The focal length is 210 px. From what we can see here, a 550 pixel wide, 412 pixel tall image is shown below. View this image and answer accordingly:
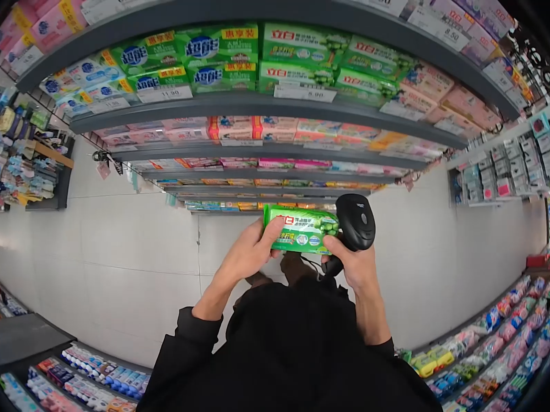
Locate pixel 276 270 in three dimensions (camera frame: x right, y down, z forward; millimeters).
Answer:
(11, 422, 1353)

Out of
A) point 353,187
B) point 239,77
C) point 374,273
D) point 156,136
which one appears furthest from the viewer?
point 353,187

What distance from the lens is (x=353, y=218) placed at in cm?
31.2

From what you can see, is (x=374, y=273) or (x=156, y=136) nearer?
(x=374, y=273)

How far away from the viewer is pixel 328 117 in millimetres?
406

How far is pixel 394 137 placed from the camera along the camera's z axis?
437 millimetres

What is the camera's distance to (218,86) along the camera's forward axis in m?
0.294

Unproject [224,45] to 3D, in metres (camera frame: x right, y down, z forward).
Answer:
(-0.062, -0.205, 0.206)

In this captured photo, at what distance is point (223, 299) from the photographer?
33.0 centimetres

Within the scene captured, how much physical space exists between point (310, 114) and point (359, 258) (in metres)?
0.290

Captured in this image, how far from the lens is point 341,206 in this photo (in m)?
0.330

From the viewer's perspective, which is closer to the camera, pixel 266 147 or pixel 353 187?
pixel 266 147

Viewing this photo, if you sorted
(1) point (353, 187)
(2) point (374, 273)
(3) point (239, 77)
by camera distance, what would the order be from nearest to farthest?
(3) point (239, 77) < (2) point (374, 273) < (1) point (353, 187)

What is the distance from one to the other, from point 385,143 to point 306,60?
1.130ft

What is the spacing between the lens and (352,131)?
451 millimetres

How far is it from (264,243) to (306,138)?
292 mm

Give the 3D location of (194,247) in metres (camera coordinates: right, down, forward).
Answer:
(-0.578, 0.303, 1.428)

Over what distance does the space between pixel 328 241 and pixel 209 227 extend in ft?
4.135

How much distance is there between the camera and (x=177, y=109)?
36.2cm

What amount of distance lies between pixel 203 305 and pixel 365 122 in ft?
1.575

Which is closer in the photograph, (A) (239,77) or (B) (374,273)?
(A) (239,77)

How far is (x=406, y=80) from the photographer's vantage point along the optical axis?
270mm

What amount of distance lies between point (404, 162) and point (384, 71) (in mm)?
426
